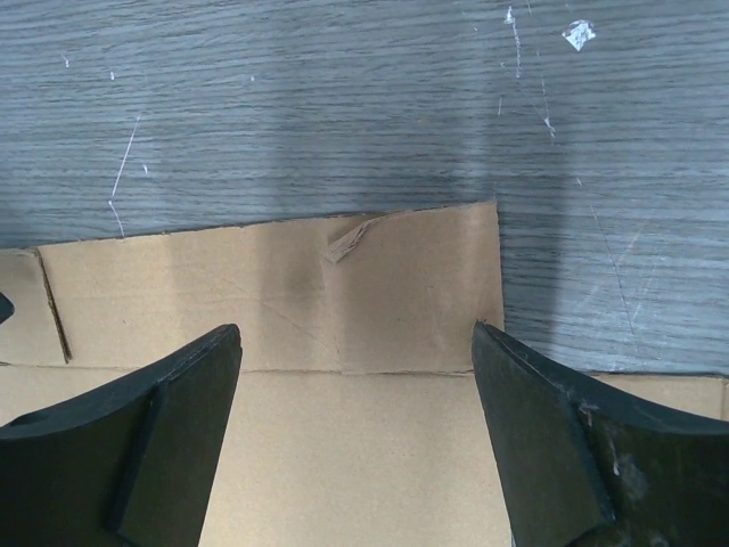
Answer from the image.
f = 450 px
The depth gap between the spot at pixel <647, 67> and the farther spot at pixel <150, 57> is 0.04 metres.
In this image, the depth of the spot at pixel <141, 452> is roughly 0.08 metres.
Measured from the camera, the farther of the spot at pixel <478, 476> and the spot at pixel <363, 32> is the spot at pixel <478, 476>.
From the lens, the spot at pixel <392, 80> is about 0.14 metres away.
Along the camera's viewing axis, the spot at pixel <607, 329> is 0.14 metres out.
